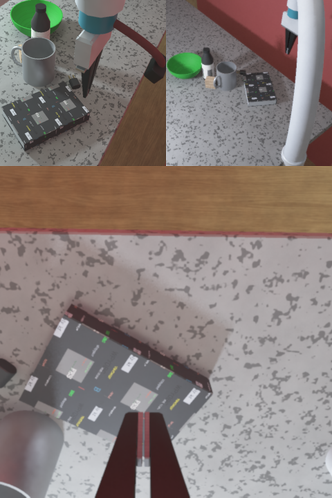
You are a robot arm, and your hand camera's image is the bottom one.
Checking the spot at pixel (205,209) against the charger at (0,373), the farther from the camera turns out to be the spot at pixel (205,209).
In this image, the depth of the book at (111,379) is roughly thirty-three centimetres.
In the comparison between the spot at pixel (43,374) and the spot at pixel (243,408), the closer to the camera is the spot at pixel (43,374).
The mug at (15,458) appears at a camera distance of thirty-two centimetres.
